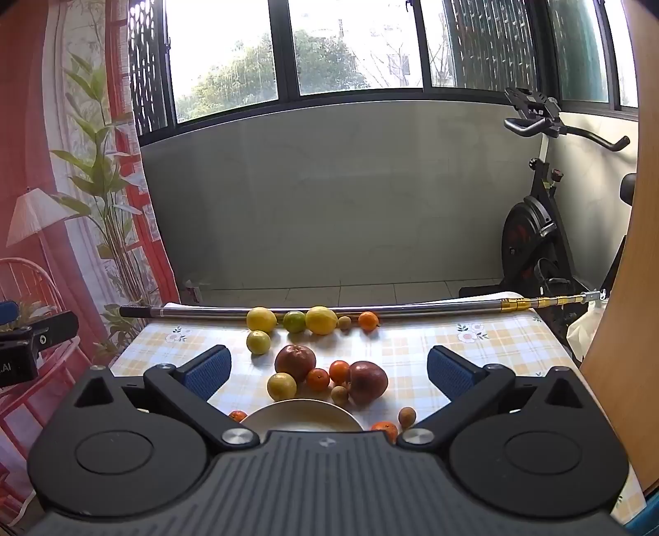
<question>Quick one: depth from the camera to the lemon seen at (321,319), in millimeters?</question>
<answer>The lemon seen at (321,319) sits about 593 millimeters away.</answer>
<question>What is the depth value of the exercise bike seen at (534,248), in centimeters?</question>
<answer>Looks like 104.8 centimeters.</answer>
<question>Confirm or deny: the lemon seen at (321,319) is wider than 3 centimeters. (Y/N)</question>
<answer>Y</answer>
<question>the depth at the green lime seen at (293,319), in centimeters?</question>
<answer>61.4 centimeters or so.</answer>
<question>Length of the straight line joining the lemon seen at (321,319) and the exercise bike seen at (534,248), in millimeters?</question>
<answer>About 988 millimeters apart.</answer>
